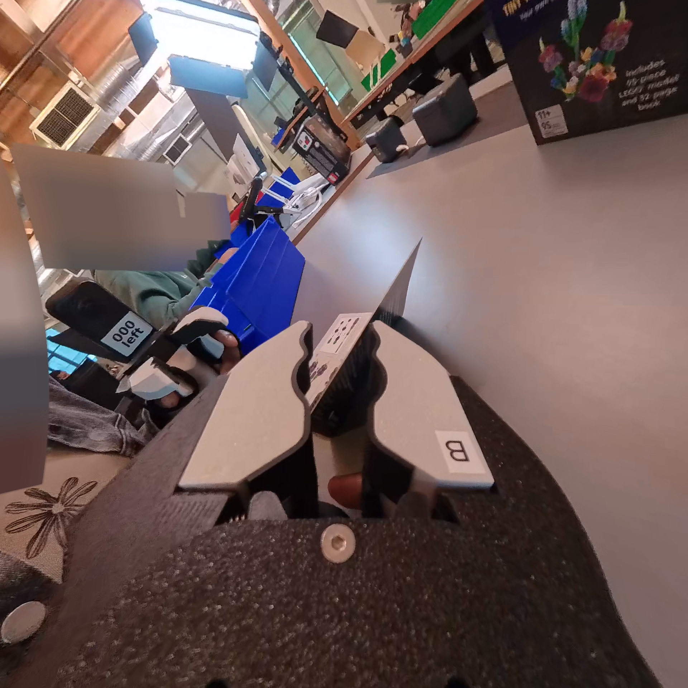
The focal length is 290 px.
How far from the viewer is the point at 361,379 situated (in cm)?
21.1

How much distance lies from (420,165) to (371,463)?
0.503m

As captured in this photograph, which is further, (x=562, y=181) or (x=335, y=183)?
(x=335, y=183)

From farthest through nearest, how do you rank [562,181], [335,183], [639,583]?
[335,183] > [562,181] > [639,583]

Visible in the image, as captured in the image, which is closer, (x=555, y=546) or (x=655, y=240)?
(x=555, y=546)

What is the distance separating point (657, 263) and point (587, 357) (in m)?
0.058

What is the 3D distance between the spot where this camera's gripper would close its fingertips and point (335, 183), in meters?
0.759

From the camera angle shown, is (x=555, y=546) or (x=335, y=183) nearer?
(x=555, y=546)

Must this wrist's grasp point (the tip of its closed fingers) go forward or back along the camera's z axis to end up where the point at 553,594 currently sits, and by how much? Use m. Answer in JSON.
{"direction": "back", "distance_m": 0.100}

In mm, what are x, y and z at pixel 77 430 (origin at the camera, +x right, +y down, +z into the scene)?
(-270, 88, 293)

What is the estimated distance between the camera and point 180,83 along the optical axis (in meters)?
0.917

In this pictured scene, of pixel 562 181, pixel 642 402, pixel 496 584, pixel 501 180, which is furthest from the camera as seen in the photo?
pixel 501 180

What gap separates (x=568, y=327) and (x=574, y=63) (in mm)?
195

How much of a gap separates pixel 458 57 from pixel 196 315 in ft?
8.686

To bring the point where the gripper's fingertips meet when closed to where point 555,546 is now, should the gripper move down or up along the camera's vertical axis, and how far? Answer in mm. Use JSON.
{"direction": "down", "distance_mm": 46}

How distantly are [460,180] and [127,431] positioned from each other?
475 mm

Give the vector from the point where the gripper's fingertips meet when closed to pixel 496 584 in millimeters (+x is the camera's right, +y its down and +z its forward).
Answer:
(26, 46, -99)

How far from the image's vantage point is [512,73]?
0.233 meters

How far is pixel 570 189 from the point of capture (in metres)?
0.205

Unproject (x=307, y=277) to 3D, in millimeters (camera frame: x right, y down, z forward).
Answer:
(-65, -118, 512)

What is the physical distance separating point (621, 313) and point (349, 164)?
2.789 ft

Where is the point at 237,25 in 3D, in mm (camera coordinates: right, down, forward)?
(-284, -850, 771)

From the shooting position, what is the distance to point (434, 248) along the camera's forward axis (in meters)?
0.282

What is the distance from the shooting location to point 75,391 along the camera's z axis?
1.975 m

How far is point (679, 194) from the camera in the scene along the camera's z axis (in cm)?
15.0

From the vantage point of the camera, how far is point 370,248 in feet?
1.289

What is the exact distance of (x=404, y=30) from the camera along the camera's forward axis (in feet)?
6.914
